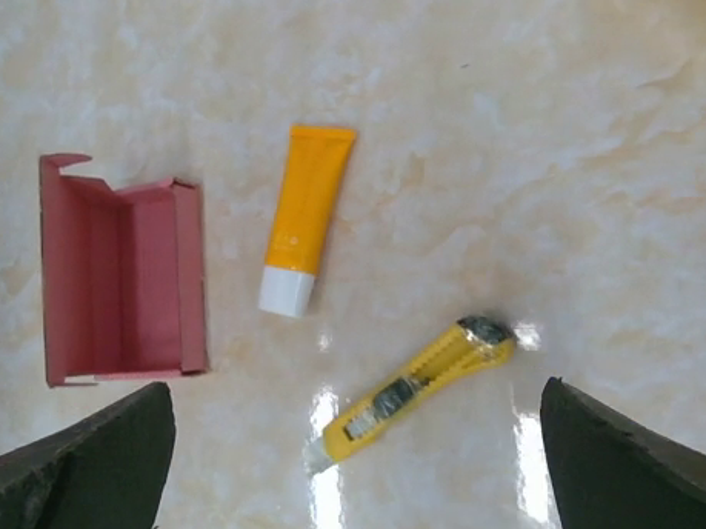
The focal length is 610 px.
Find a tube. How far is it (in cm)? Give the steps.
Location: (319, 149)
Edge pixels: (273, 311), (325, 127)
Size in pixels = sqrt((325 - 273)**2 + (311 - 127)**2) = 191 px
True size ~ 11.6 cm
Distance = focal length * true size / size in pixels = 610 * 11.6 / 191 = 37.0 cm
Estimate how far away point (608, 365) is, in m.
0.305
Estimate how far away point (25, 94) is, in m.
0.490
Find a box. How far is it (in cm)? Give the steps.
Location: (120, 249)
Edge pixels: (119, 192), (127, 377)
Size in pixels = sqrt((127 - 119)**2 + (377 - 192)**2) = 185 px
True size ~ 12.9 cm
Distance = focal length * true size / size in pixels = 610 * 12.9 / 185 = 42.5 cm
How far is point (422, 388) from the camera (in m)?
0.334
